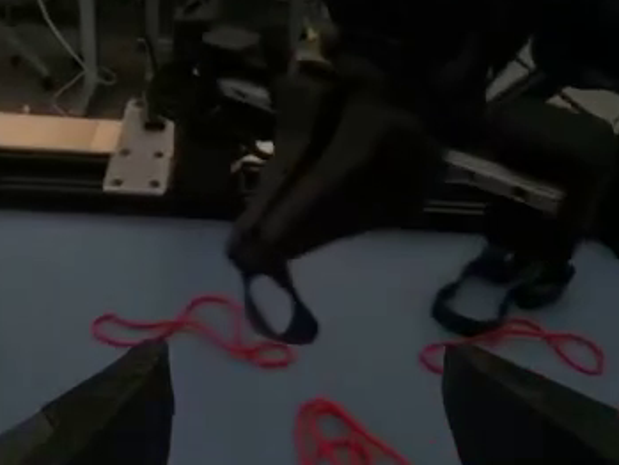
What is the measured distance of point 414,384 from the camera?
355mm

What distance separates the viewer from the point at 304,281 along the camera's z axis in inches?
16.69

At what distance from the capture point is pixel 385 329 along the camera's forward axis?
1.288 ft

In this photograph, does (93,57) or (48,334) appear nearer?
(48,334)

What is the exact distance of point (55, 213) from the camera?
17.58 inches

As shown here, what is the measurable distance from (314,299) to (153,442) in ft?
1.06

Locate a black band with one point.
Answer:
(277,302)

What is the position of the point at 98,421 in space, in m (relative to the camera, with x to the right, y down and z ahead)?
(-0.027, 0.024, 0.069)

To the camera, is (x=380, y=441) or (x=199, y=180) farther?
(x=199, y=180)

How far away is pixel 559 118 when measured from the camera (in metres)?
0.20

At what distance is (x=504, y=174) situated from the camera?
220mm

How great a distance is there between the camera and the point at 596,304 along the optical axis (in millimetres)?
456

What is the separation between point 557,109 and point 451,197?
0.32 metres

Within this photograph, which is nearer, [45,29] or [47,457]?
[47,457]

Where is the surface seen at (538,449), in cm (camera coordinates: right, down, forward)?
(3.1, 2.9, 7.8)

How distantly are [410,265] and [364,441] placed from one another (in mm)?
179

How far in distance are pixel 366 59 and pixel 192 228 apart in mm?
254

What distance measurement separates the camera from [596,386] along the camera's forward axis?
1.241 ft
